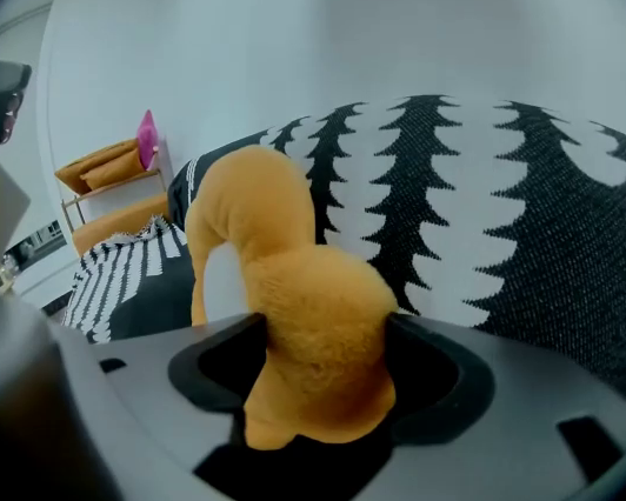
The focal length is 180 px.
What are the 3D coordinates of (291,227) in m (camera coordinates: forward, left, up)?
(0.107, 0.013, 0.014)

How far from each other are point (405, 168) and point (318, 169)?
0.215 feet

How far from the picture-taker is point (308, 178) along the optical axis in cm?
13.3

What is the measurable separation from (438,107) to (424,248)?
8.5cm

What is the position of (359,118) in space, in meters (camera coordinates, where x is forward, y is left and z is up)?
(0.103, -0.032, 0.093)

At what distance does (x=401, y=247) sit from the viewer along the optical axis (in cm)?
9.1

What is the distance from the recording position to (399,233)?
0.299 feet

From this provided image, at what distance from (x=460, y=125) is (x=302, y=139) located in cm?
12.0

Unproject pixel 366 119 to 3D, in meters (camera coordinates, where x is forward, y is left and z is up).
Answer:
(0.099, -0.036, 0.089)

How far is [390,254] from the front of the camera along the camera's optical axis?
3.82 inches

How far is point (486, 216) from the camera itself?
0.06 meters

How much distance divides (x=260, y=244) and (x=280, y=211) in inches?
0.91

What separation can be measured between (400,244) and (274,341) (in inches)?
3.74

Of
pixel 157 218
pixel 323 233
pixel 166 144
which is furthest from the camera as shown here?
pixel 166 144

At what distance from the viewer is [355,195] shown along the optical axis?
10.8 cm

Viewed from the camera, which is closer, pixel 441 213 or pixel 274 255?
pixel 441 213

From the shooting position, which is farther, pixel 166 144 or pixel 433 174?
pixel 166 144

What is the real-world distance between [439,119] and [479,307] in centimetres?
10.1

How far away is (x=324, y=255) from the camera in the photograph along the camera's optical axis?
0.318 ft

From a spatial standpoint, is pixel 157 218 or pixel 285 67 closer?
pixel 285 67

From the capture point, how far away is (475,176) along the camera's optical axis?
59 millimetres

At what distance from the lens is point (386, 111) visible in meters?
0.09

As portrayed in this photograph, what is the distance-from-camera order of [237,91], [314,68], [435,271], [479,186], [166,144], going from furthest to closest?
[166,144] > [237,91] > [314,68] > [435,271] > [479,186]
